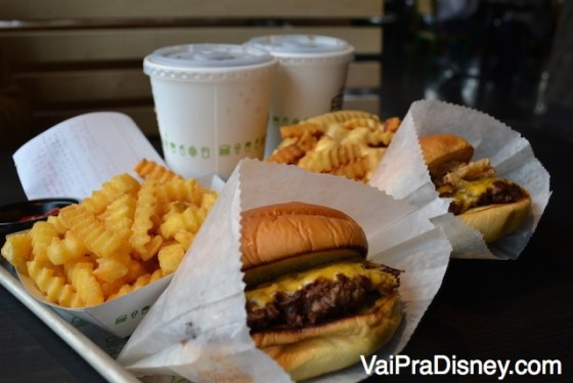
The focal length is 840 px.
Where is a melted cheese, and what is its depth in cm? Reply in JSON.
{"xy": [313, 275], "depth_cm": 47.6}
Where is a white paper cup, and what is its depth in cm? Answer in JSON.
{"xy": [211, 104], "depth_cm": 66.1}
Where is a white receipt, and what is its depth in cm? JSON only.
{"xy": [81, 155], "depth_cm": 69.1}
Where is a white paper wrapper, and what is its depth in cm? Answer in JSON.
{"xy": [485, 143], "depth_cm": 64.2}
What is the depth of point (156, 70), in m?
0.66
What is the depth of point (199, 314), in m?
0.46
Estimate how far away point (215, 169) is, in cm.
69.1
